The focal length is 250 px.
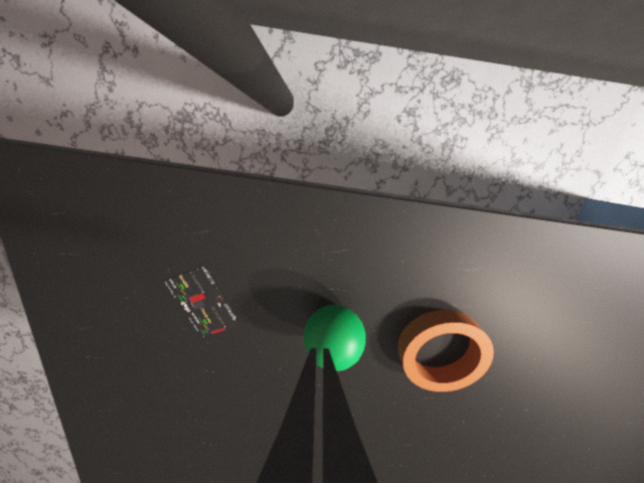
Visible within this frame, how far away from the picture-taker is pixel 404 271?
0.28m

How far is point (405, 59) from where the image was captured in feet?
2.48

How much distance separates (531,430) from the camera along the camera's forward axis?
35.9cm

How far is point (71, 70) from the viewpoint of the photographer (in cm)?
78.5

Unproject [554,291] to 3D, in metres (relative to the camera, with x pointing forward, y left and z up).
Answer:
(0.282, -0.267, -0.057)

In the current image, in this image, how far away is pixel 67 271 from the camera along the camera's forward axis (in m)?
0.29

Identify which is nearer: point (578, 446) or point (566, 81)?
point (578, 446)

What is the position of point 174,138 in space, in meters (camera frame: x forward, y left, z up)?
(0.846, 0.507, 0.355)

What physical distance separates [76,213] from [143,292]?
4.21 inches

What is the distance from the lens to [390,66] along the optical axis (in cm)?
76.3

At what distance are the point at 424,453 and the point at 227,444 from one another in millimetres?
306

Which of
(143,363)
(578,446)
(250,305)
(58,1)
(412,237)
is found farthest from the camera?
(58,1)

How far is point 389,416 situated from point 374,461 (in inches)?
4.10

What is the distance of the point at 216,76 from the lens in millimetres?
782

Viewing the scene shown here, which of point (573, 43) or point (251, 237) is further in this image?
point (573, 43)

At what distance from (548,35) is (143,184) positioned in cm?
88.6

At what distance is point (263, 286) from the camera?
0.29 meters
